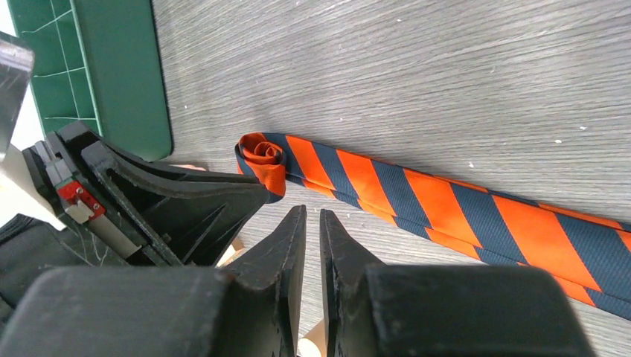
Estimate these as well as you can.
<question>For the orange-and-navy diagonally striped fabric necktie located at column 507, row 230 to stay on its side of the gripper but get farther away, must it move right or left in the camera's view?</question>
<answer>right</answer>
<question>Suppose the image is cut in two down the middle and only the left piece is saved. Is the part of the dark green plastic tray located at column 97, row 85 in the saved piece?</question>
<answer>yes</answer>
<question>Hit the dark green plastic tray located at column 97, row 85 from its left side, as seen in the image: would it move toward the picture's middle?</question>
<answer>yes</answer>
